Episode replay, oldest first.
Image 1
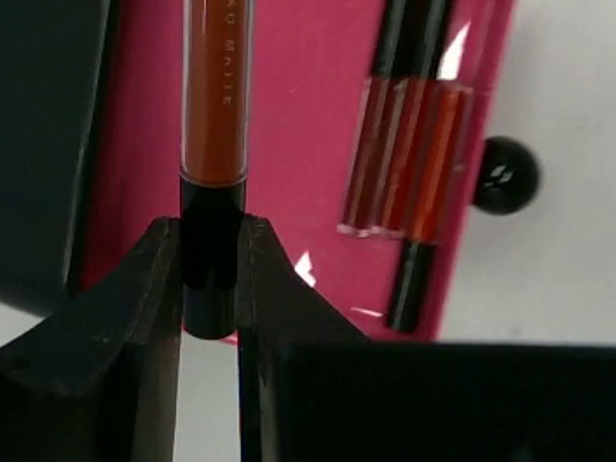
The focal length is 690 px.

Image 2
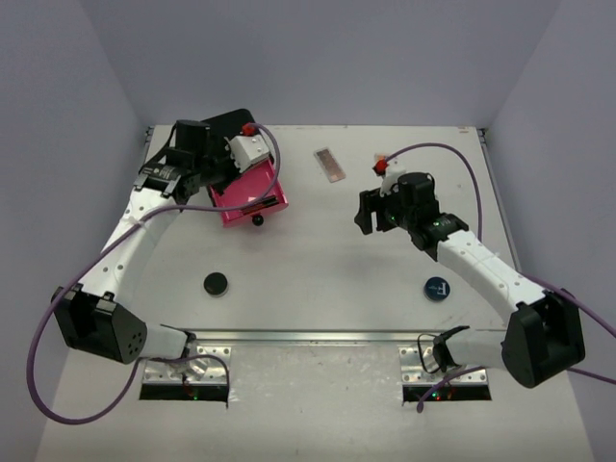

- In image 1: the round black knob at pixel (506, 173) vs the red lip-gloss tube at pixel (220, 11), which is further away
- the round black knob
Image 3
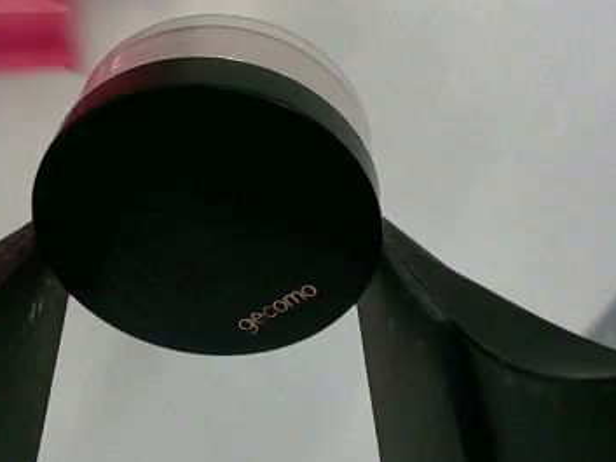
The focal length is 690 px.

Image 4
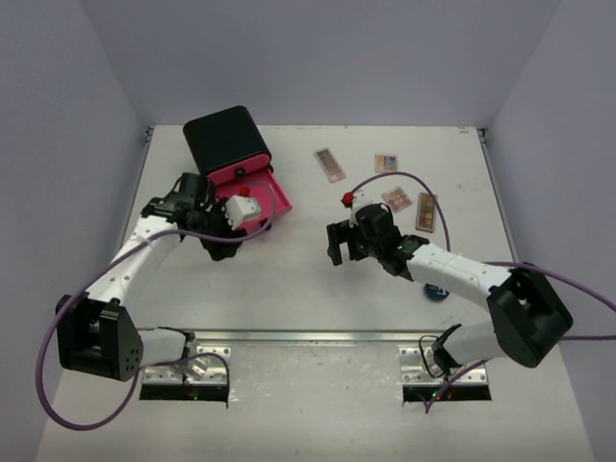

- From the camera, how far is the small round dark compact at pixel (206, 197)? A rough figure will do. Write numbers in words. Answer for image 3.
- eleven centimetres
